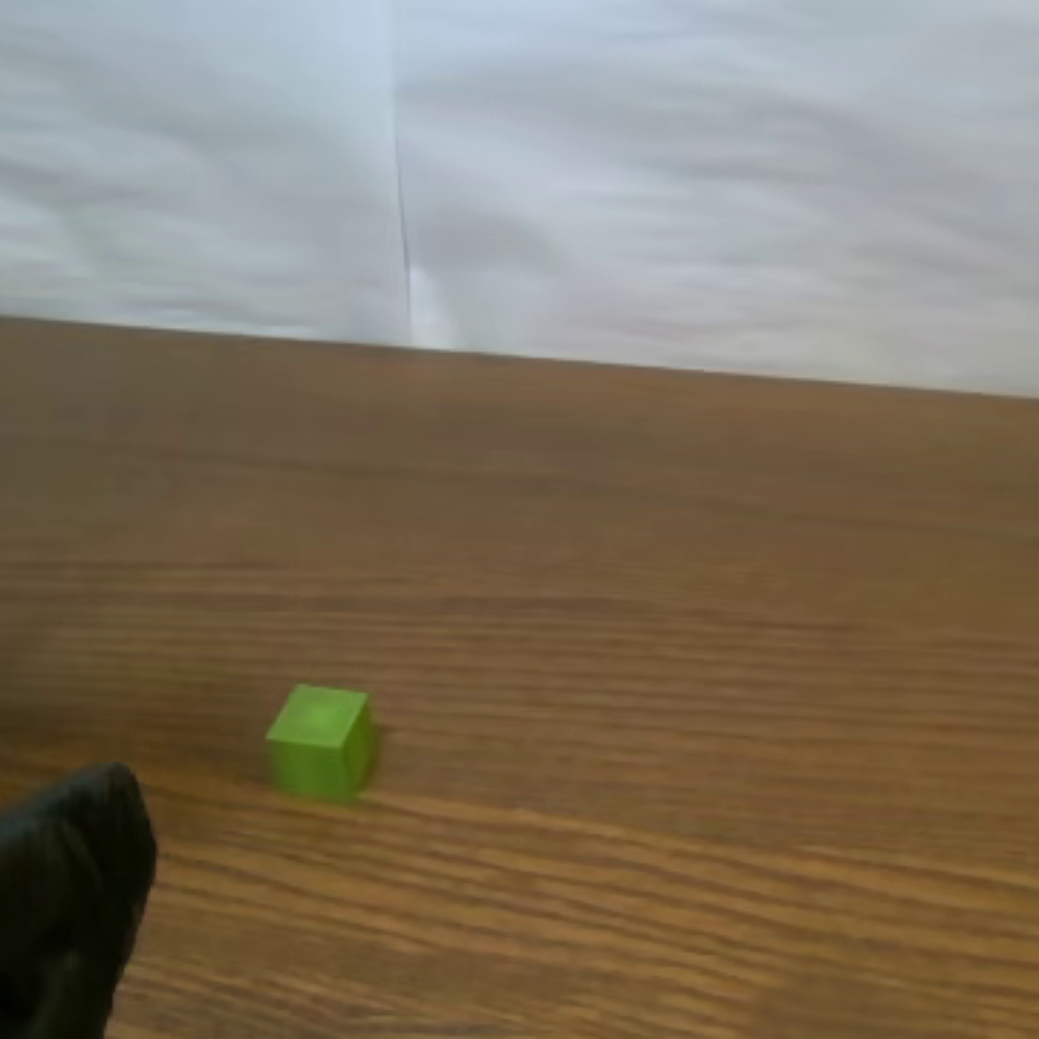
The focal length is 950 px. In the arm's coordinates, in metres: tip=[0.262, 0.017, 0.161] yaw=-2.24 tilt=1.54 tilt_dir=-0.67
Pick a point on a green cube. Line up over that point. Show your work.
Green cube: pixel (318, 734)
Going straight down, the gripper lands: below the image
Error right in the image ≈ -0.093 m
Error up in the image ≈ 0.159 m
Image right, in the arm's axes = (cos(yaw), sin(yaw)) = (cos(-2.24), sin(-2.24)) = (-0.620, -0.784)
Image up, in the arm's axes = (-sin(yaw), cos(yaw)) = (0.784, -0.620)
Move = error right × image right + error up × image up = -0.093 × (-0.620, -0.784) + 0.159 × (0.784, -0.620) = (0.182, -0.026) m
Target = tip + move = (0.262, 0.017) + (0.182, -0.026) = (0.444, -0.009) m
Length of the move = √(0.182² + (-0.026)²) = 0.184 m
Lined up before the move (within 0.02 m)? 0.184 ≥ 0.02, so no
